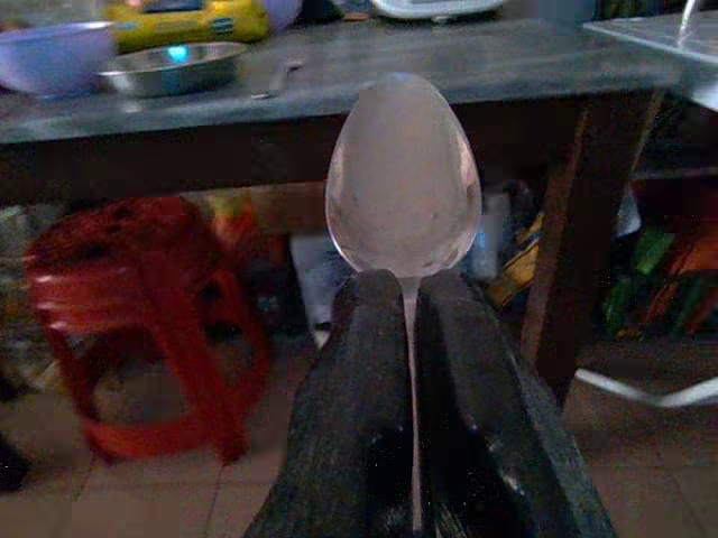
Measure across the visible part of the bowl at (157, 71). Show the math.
Physical size ≈ 13.5 cm
Endpoints: (105, 79), (235, 61)
Size in pixels = √((235 − 105)² + (79 − 61)²) = 131 px
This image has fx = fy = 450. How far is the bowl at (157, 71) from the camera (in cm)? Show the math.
Depth = focal length × physical size ÷ size in pixels = 450 × 13.5 ÷ 131 = 46.4 cm
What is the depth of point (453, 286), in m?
0.085
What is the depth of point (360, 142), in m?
0.128
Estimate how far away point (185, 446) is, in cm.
88.0
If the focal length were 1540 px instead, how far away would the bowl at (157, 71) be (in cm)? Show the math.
Depth = focal length × physical size ÷ size in pixels = 1540 × 13.5 ÷ 131 = 158.7 cm
